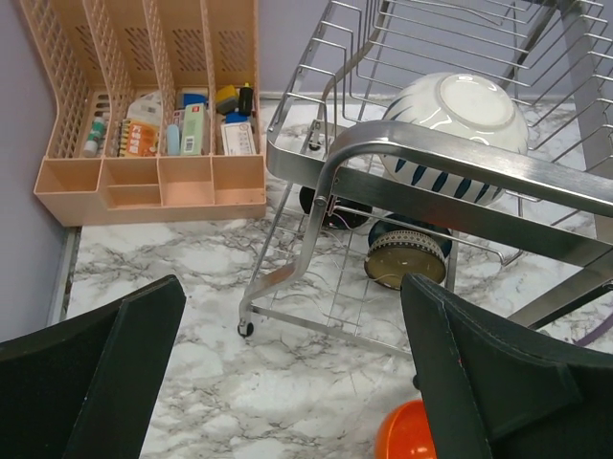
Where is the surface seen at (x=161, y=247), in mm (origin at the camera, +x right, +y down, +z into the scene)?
(-236, 20, 595)

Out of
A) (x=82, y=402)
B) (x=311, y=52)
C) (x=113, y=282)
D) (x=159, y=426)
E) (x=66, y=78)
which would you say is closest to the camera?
(x=82, y=402)

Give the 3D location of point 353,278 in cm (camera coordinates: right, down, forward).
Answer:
(7.1, 7.1, 60.6)

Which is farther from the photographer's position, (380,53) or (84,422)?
(380,53)

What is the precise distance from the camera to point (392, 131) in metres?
0.192

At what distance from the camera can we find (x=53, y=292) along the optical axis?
55.2 centimetres

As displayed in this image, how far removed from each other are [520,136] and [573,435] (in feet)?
0.780

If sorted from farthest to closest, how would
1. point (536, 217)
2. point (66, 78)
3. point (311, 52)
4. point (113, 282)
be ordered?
point (536, 217)
point (66, 78)
point (113, 282)
point (311, 52)

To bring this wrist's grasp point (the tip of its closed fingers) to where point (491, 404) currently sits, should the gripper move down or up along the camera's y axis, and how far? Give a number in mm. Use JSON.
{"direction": "down", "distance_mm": 17}

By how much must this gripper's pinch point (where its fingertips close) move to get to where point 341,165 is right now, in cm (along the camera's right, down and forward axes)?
(2.5, -5.8, 6.9)

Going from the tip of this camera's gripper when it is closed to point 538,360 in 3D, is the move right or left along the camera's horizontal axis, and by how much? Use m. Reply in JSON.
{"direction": "right", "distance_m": 0.046}

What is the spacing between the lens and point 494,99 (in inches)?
10.05

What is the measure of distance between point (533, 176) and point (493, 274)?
0.505 meters

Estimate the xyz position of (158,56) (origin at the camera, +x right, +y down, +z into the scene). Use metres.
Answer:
(-0.251, -0.295, 0.617)

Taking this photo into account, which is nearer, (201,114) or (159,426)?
(159,426)

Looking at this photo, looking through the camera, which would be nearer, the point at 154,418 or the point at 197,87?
the point at 154,418

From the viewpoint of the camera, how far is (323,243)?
633mm

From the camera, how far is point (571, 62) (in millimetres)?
365

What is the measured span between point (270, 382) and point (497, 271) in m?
0.424

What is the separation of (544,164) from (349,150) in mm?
101

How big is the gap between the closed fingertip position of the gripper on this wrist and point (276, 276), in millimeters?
225

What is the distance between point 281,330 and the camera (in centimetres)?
55.1

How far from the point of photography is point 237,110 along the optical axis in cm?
73.1

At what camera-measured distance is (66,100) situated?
0.622 m

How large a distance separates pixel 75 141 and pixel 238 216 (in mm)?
313

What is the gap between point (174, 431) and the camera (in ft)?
1.539

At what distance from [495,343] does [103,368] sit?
9.0 centimetres
